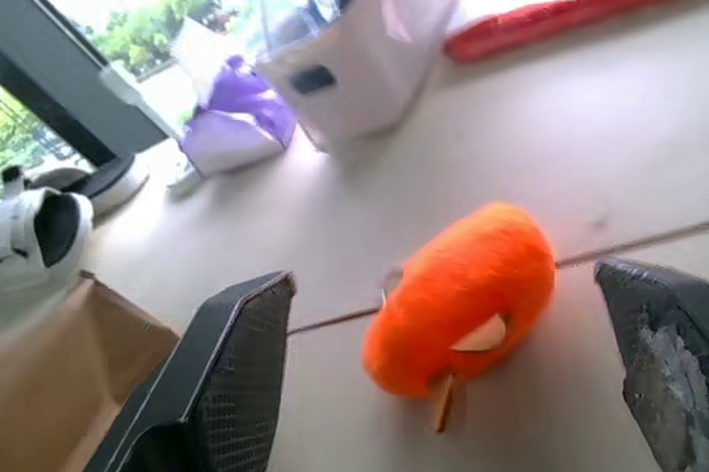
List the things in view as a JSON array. ["fuzzy orange object", "black gripper fingers", "open cardboard box", "white and black shoes", "purple and white packet", "white bin or basket", "red object", "pale tiled floor", "window"]
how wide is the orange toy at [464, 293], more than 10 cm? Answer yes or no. No
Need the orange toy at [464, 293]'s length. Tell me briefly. Around 8.5 cm, longest side.
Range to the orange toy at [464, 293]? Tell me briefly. 18.1 cm from the camera.
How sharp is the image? Soft and somewhat blurry
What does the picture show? A gripper's two black fingers are either side of a fuzzy orange object on a pale tiled floor, with a cardboard box, shoes and other household items around it near a window.
